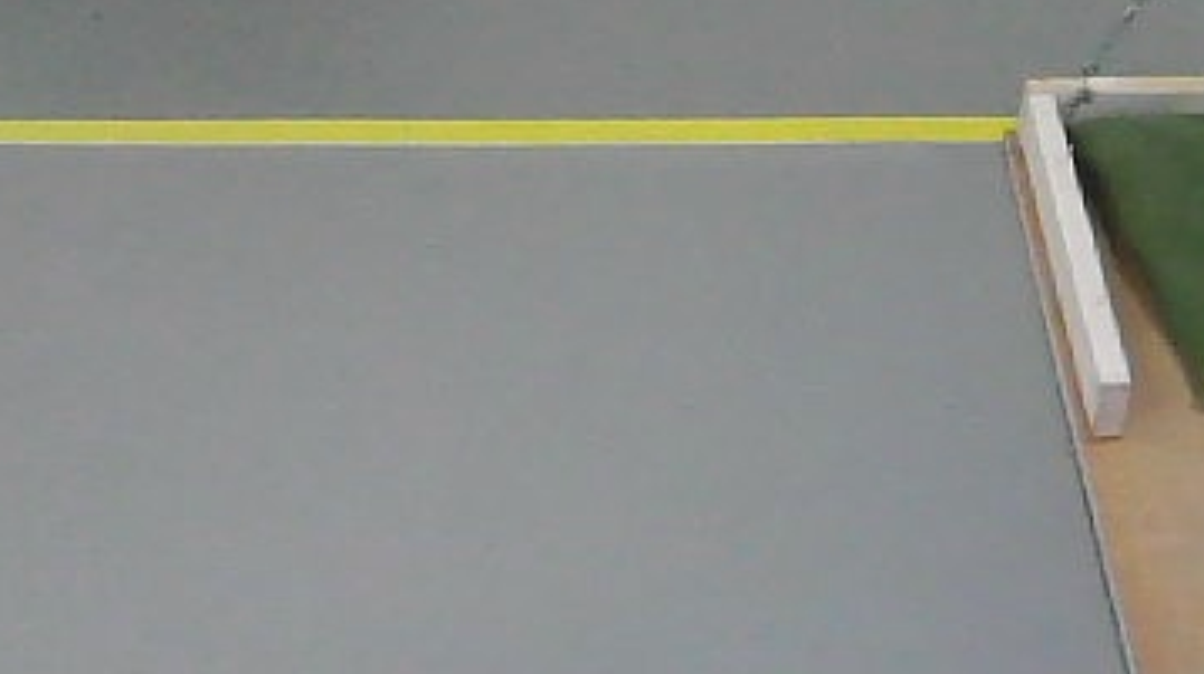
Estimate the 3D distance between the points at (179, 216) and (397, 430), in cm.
51.4
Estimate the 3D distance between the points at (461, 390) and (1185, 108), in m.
0.963
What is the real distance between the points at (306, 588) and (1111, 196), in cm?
103.5
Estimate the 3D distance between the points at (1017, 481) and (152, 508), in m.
0.909
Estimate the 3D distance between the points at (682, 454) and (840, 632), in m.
0.295
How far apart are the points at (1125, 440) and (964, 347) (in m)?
0.231
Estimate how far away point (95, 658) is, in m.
1.614
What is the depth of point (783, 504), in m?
1.727
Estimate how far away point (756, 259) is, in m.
1.983
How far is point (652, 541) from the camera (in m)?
1.693
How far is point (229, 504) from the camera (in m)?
1.728
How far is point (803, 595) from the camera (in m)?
1.653
